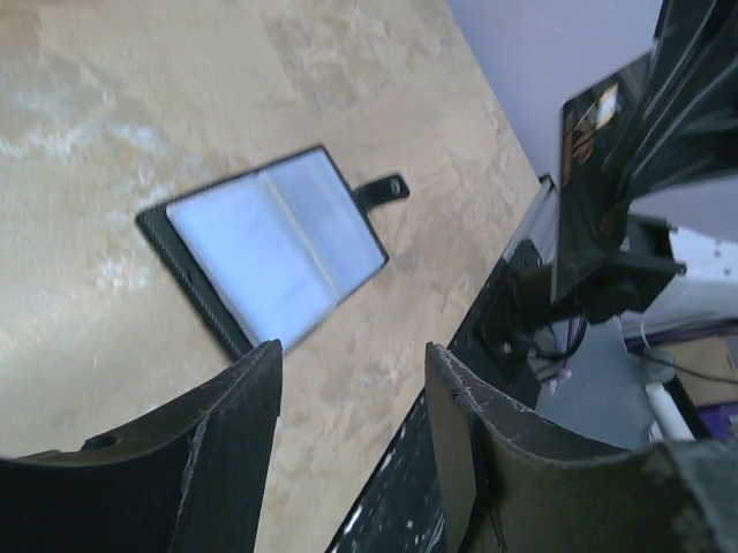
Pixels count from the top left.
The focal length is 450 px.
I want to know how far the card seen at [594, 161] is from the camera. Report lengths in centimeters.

17.0 cm

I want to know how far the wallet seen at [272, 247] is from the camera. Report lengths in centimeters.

26.7 cm

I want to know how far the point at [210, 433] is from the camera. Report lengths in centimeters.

8.5 cm

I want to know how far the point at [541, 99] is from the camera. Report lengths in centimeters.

63.9 cm

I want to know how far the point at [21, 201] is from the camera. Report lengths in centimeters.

18.9 cm

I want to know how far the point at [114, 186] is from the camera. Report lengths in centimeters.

21.9 cm

